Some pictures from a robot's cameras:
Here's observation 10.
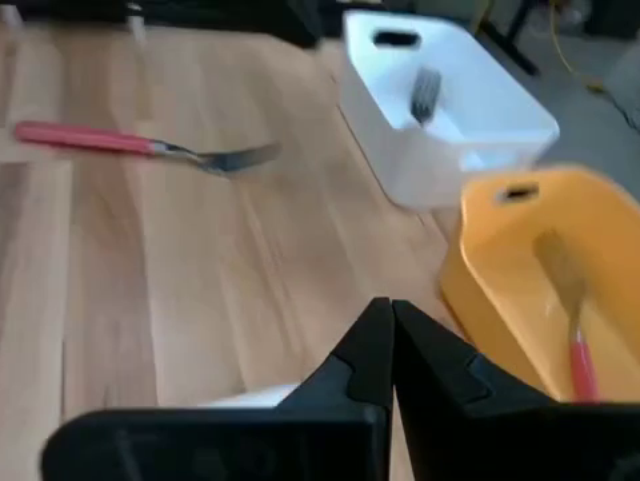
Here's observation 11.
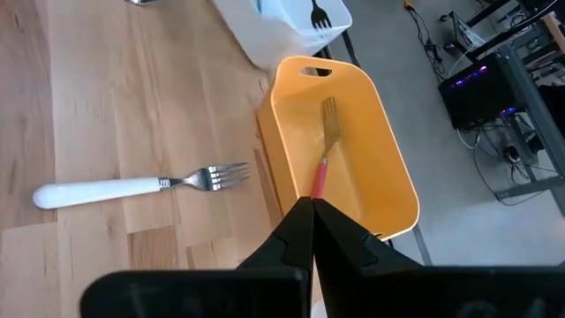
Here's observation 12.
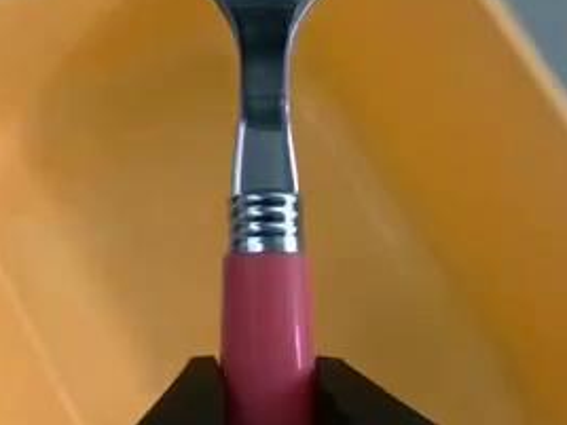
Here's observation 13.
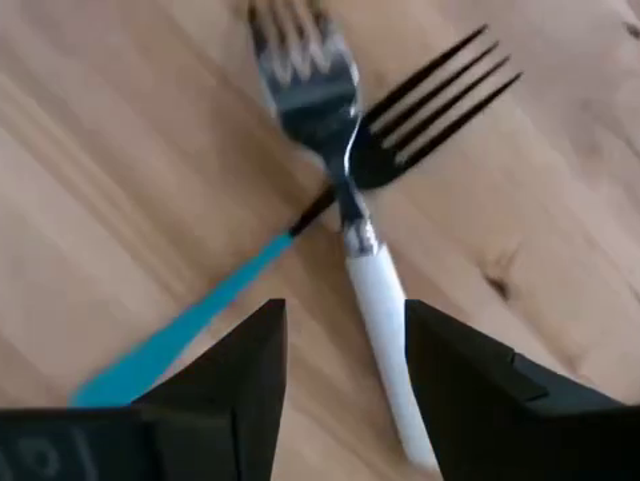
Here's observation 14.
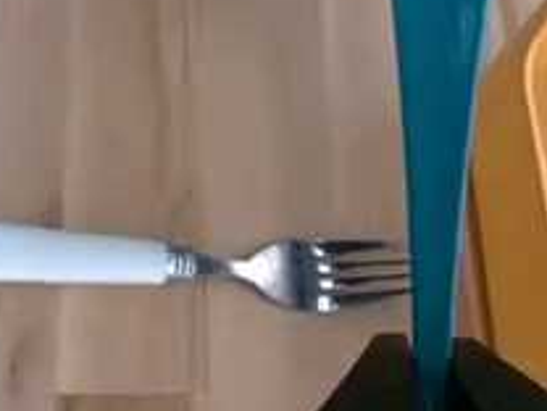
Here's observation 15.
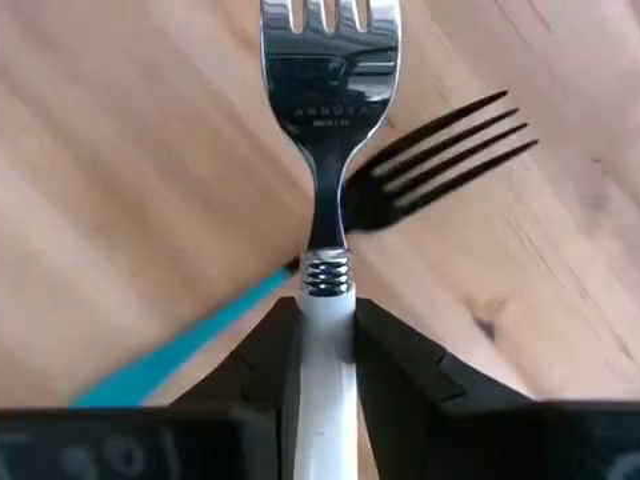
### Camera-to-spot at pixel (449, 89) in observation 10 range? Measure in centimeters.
45.7 cm

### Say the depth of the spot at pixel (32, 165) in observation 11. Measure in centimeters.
21.6 cm

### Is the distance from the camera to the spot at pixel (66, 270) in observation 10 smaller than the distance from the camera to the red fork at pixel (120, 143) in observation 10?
yep

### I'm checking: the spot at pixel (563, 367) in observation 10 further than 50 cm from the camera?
nope

